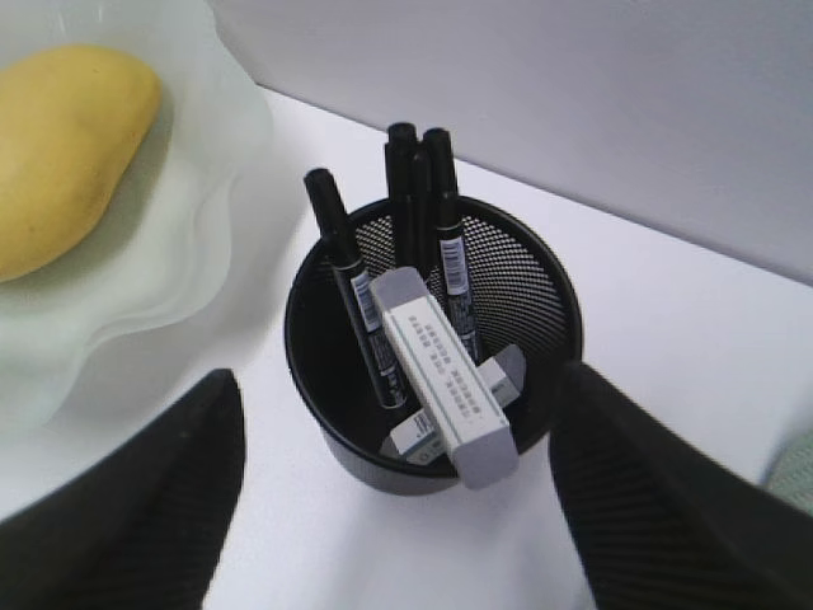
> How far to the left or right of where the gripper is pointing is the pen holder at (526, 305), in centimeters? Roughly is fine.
To be in line with the pen holder at (526, 305), the fingertips should slide 4 cm right.
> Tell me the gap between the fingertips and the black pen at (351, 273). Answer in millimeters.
From the fingertips, the distance to the black pen at (351, 273) comes to 64 mm.
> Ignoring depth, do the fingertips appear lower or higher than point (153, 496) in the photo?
In the photo, the fingertips appear higher than point (153, 496).
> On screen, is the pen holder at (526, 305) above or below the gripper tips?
The pen holder at (526, 305) appears above the gripper tips in the photo.
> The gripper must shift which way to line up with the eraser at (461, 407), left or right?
Relative to the end effector, the eraser at (461, 407) falls on the right.
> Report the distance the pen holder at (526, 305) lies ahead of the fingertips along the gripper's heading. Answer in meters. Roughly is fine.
Along where the gripper points, the separation between its tips and the pen holder at (526, 305) is 0.08 m.
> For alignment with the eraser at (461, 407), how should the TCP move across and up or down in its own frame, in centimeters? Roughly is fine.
The sideways and vertical offset from the gripper's axis to the eraser at (461, 407) is 2 cm right and 2 cm down.
